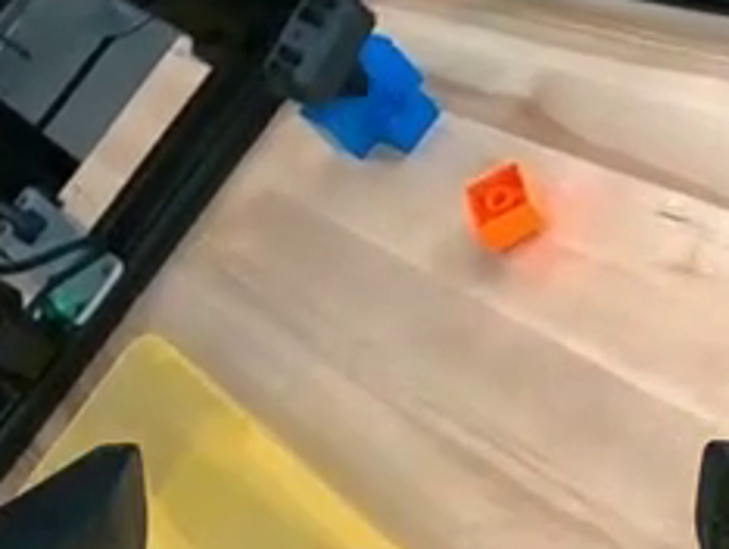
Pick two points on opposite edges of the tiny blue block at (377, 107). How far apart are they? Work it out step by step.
Actual span ≈ 6.1 cm
Opposite edges: (341, 145), (414, 69)
Span in the image = sqrt((414 - 341)^2 + (145 - 69)^2) = 105 px
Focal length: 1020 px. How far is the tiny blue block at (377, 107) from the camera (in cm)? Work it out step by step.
Distance from the camera = focal length * actual span / span in the image = 1020 * 6.1 / 105 = 59.3 cm
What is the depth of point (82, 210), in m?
0.780
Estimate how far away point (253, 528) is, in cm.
51.8
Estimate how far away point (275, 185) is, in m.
0.655
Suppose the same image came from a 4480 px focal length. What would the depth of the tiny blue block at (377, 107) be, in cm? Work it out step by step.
Distance from the camera = focal length * actual span / span in the image = 4480 * 6.1 / 105 = 260.3 cm
